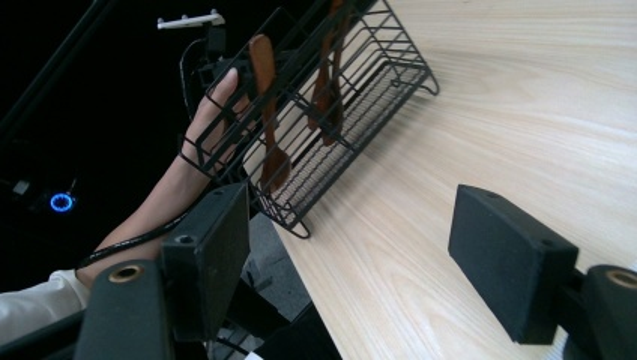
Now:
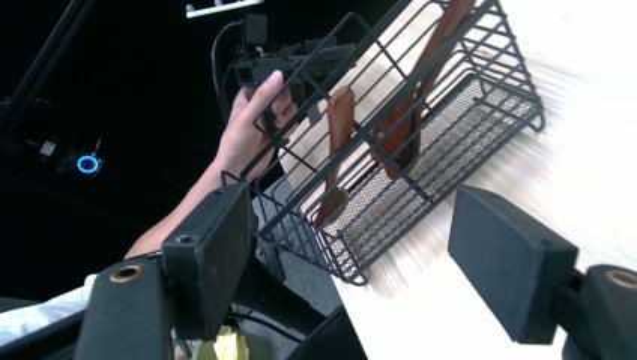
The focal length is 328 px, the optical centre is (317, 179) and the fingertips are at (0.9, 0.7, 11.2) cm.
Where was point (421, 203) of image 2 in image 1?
[343, 151]
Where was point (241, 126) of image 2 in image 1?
[203, 118]
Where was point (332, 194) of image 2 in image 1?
[273, 153]
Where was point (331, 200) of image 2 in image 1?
[272, 159]
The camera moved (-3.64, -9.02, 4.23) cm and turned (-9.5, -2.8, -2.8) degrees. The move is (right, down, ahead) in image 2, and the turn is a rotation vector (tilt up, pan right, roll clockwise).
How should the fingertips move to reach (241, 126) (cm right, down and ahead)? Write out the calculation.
Match in image 1: (203, 118)
Lens distortion: small
With the camera's turn undone = (203, 118) rotated by (9.5, 2.8, 2.8) degrees = (220, 55)
Shift in y = 55 - 126 = -71 px
Pixels from centre = 55 - 179 = -124 px
Depth = (focal length · move down - pixels from centre · move ahead) / shift = (328 · (-9.02) - (-124) · 4.23) / (-71) = (-2958.56 - (-524.52)) / (-71) = -2434.04 / (-71) = 34.3 cm
Right of the camera = (x - centre x) · depth / focal length = (241 - 317) · 34.3 / 328 = -7.9 cm
Down from the camera = (y - centre y) · depth / focal length = (126 - 179) · 34.3 / 328 = -5.5 cm
From the fingertips = (right, down, depth) - fingertips = (-7.9, -5.5, 34.3) - (0.9, 0.7, 11.2) = (-8.8, -6.2, 23.1) cm
Between the fingers? no
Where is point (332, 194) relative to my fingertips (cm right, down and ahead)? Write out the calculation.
Match in image 1: (273, 153)
Lens distortion: small
With the camera's turn undone = (273, 153) rotated by (9.5, 2.8, 2.8) degrees = (291, 96)
Shift in y = 96 - 194 = -98 px
Pixels from centre = 96 - 179 = -83 px
Depth = (focal length · move down - pixels from centre · move ahead) / shift = (328 · (-9.02) - (-83) · 4.23) / (-98) = (-2958.56 - (-351.09)) / (-98) = -2607.47 / (-98) = 26.6 cm
Right of the camera = (x - centre x) · depth / focal length = (332 - 317) · 26.6 / 328 = 1.2 cm
Down from the camera = (y - centre y) · depth / focal length = (194 - 179) · 26.6 / 328 = 1.2 cm
From the fingertips = (right, down, depth) - fingertips = (1.2, 1.2, 26.6) - (0.9, 0.7, 11.2) = (0.3, 0.5, 15.4) cm
Between the fingers? no
